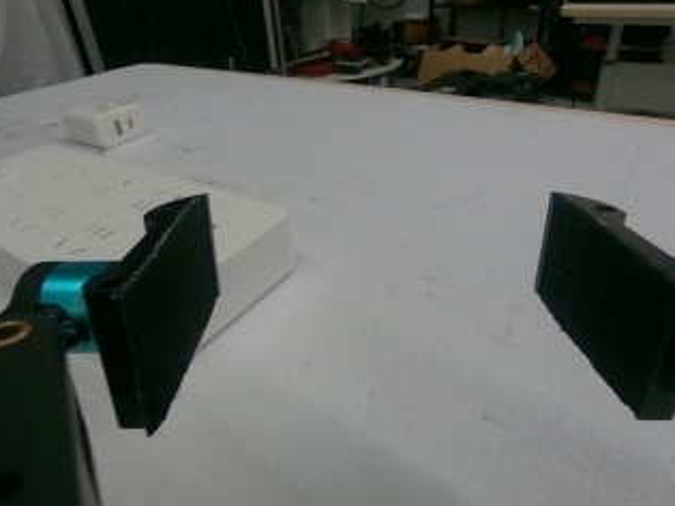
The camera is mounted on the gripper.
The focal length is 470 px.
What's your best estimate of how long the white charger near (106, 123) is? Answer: about 0.065 meters
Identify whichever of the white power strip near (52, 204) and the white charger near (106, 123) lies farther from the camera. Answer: the white charger
